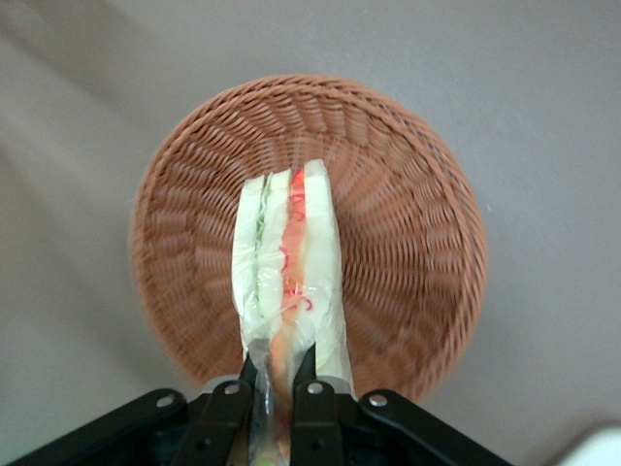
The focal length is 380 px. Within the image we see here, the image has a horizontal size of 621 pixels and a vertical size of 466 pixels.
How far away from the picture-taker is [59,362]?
436mm

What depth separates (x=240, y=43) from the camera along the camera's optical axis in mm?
336

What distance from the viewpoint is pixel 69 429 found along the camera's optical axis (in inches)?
17.67

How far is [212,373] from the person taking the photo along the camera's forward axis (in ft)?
1.120

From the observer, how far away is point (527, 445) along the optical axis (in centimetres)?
33.9

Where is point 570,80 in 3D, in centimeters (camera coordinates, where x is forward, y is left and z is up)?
(28.9, -19.9, 12.2)

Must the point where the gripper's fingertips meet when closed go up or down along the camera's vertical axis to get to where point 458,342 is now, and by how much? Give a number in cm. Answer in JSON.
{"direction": "down", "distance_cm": 2.5}

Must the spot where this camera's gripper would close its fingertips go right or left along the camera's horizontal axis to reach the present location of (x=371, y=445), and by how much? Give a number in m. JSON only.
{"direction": "right", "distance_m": 0.029}

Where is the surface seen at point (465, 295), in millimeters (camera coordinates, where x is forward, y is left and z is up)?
(270, -110, -41)

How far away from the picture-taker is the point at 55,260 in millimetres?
415

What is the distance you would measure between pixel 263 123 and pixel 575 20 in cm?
25.1

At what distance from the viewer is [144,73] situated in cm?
35.9

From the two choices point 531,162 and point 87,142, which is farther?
point 87,142

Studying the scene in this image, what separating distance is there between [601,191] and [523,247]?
0.070 meters

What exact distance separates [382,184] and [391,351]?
0.144 m

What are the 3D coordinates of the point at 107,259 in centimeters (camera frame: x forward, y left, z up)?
(40.1, 22.0, -2.3)

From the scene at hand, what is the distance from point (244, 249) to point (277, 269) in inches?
0.81

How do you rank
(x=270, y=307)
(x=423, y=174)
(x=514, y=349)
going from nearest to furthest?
(x=270, y=307) → (x=423, y=174) → (x=514, y=349)

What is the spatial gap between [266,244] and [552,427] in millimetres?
329

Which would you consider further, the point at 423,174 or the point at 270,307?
the point at 423,174

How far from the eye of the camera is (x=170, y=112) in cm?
36.0

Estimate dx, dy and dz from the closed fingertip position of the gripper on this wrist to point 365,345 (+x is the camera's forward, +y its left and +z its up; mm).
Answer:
(173, -59, -43)

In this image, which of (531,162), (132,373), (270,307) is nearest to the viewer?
(270,307)

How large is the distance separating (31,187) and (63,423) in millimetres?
280

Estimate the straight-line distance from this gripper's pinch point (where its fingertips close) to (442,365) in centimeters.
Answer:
16.7

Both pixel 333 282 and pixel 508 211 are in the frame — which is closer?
pixel 333 282

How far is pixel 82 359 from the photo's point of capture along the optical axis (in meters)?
0.428
